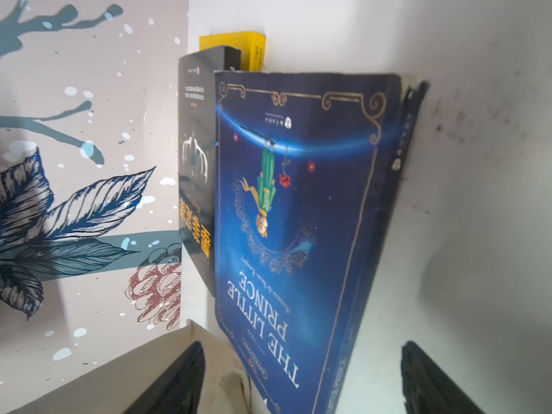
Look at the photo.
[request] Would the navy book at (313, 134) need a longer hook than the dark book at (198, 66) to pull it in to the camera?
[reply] no
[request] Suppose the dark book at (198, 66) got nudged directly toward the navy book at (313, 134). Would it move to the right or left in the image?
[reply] right
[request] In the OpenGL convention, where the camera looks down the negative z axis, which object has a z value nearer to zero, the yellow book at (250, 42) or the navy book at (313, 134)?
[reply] the navy book
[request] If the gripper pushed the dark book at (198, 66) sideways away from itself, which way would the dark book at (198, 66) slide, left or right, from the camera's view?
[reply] left
